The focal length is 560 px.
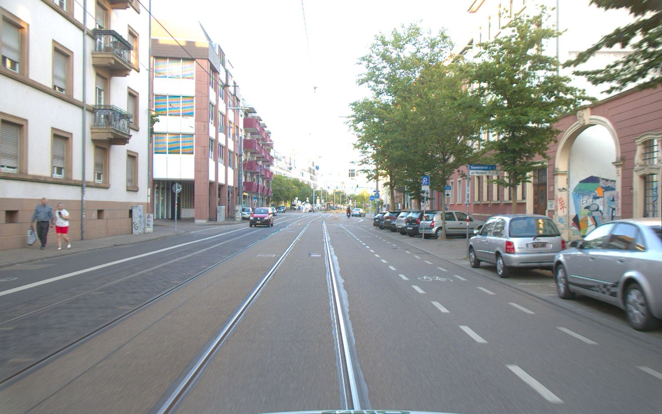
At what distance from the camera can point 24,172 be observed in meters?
19.4

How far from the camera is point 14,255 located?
17.1m

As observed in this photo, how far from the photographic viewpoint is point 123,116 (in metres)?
26.6

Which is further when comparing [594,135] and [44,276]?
[594,135]

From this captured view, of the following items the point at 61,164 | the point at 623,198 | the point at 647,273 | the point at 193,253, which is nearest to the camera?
the point at 647,273

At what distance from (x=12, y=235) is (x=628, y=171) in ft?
70.0

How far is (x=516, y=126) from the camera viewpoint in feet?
57.0

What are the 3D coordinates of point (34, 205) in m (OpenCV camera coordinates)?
(-10.77, 0.07, 19.87)

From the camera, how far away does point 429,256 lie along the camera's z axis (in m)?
18.8

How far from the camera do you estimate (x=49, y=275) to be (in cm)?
1274

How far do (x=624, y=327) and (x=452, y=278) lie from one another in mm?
5404

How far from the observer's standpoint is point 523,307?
29.6 feet

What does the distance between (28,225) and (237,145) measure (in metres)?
51.4

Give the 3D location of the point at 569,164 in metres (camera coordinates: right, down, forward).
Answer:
(10.74, -1.75, 25.71)

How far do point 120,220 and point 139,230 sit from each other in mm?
2013

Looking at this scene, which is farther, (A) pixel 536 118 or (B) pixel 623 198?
(B) pixel 623 198

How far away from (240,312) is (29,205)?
14.8m

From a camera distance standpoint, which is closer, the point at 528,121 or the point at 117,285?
the point at 117,285

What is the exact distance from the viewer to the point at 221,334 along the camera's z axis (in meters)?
6.74

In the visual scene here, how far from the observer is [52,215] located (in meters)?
18.7

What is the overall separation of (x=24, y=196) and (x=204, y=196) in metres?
32.8

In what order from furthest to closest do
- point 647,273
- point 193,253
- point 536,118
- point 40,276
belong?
point 193,253, point 536,118, point 40,276, point 647,273

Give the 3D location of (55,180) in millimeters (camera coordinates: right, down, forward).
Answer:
(-10747, -828, 21274)
